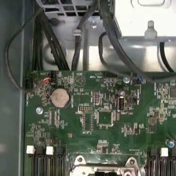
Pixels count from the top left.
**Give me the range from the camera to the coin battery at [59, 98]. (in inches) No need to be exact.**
8 inches

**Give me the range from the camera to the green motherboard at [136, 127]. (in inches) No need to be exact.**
8 inches

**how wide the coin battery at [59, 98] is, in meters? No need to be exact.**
0.02 meters

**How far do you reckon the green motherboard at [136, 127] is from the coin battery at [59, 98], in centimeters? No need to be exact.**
9 centimeters

